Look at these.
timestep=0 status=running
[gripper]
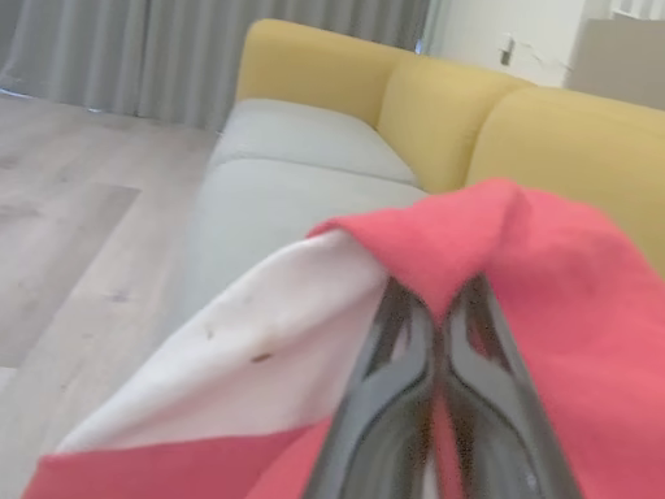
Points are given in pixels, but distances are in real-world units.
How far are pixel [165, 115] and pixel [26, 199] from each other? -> Approx. 1.75 m.
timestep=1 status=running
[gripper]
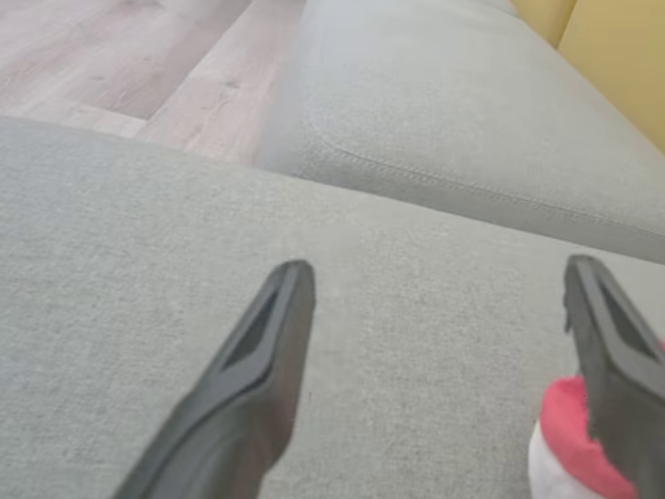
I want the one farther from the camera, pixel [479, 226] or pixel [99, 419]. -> Pixel [479, 226].
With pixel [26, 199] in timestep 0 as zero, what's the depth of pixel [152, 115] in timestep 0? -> Approx. 1.63 m.
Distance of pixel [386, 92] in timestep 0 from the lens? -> Approx. 2.74 m.
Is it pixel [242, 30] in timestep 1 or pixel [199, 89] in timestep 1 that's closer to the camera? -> Pixel [199, 89] in timestep 1.
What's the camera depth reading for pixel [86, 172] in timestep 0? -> Approx. 2.47 m.
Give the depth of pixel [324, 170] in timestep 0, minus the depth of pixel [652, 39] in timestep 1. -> 0.43 m.
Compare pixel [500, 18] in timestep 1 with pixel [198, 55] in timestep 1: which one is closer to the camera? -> Pixel [500, 18] in timestep 1.
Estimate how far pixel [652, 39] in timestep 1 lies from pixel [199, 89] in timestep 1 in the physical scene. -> Approx. 1.00 m.
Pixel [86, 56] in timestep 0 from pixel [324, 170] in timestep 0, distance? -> Approx. 2.54 m.
